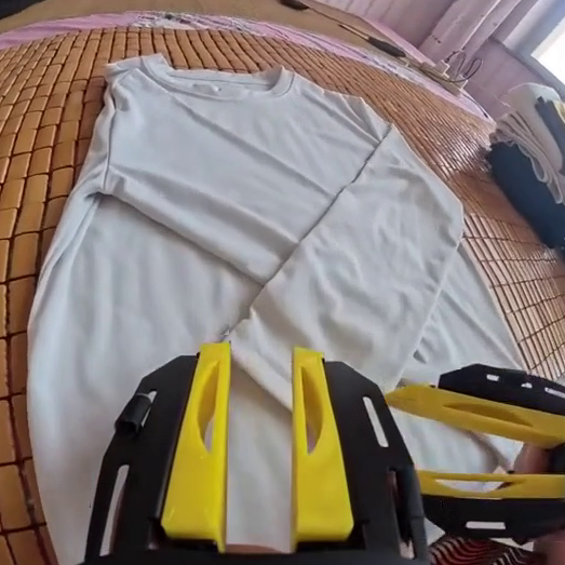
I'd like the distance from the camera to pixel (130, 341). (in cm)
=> roughly 16.4 cm
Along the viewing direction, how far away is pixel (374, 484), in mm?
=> roughly 61 mm
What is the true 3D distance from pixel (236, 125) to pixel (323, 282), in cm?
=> roughly 20.7 cm
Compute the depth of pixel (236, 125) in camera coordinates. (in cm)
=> roughly 31.4 cm
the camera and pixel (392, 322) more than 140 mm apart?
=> yes
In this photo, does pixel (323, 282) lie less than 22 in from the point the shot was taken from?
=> yes
